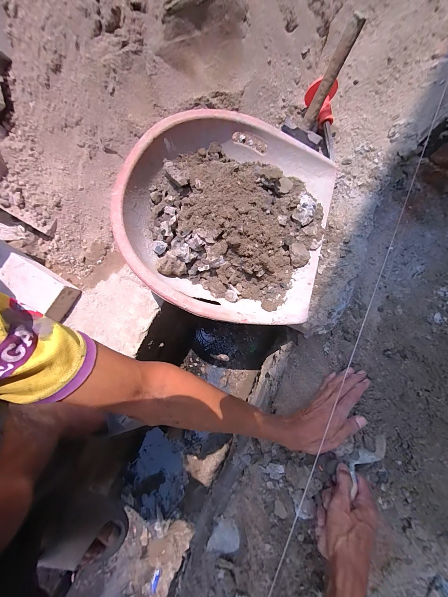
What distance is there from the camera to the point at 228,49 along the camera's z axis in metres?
0.53

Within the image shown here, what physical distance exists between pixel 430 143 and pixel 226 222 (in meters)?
0.46

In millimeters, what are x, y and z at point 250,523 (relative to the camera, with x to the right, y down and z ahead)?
(53, 443, 444)

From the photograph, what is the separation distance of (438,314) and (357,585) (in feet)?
1.52

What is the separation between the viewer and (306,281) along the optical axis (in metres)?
0.46

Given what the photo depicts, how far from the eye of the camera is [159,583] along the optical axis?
2.552ft

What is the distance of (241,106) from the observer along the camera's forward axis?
57.5 cm

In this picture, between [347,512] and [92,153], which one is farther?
[92,153]

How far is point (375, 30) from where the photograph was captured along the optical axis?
572 mm

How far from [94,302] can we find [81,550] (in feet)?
1.73

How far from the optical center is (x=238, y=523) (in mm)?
460

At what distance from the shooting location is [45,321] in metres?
0.22

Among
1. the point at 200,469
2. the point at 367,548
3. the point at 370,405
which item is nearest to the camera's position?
the point at 367,548

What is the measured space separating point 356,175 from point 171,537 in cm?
127.5

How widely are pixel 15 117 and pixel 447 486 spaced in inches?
50.46

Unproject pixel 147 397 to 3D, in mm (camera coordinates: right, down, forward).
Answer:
(-98, 127, 290)

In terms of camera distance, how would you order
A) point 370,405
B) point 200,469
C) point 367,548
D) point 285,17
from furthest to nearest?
1. point 200,469
2. point 285,17
3. point 370,405
4. point 367,548

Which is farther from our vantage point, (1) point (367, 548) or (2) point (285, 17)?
(2) point (285, 17)

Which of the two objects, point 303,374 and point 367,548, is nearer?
point 367,548

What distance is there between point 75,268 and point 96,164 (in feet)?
0.97

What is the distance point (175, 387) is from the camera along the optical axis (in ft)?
1.00

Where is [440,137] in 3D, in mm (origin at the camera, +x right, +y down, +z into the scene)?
(427, -317, 446)

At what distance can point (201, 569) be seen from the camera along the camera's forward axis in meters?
0.47
